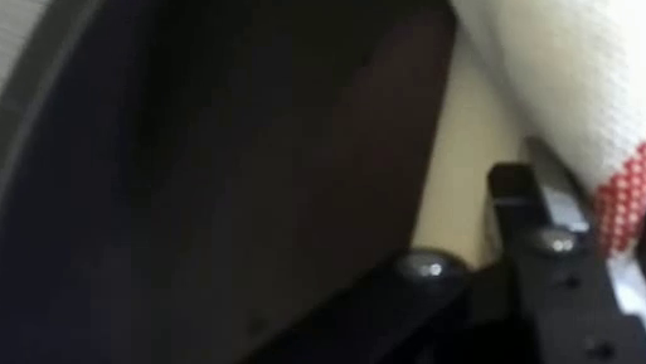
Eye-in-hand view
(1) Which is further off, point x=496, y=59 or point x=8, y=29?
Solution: point x=8, y=29
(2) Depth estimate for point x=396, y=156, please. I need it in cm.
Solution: 19.2
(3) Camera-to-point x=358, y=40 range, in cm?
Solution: 18.8
